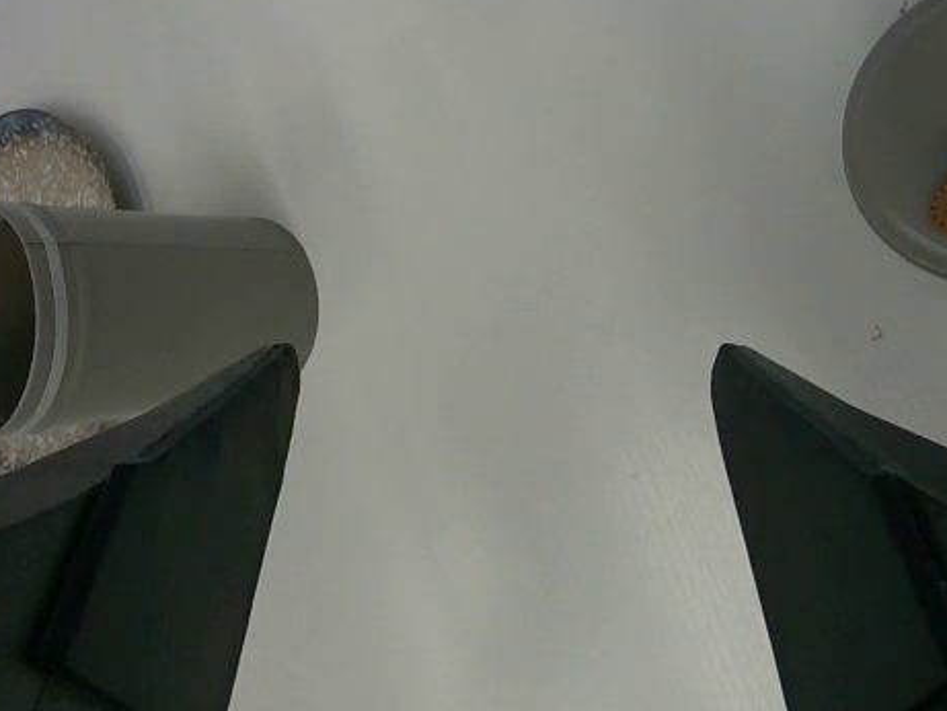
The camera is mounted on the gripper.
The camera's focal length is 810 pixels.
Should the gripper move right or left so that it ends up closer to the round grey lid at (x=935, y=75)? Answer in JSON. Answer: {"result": "right"}
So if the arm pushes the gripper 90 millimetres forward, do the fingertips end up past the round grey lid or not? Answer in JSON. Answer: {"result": false}
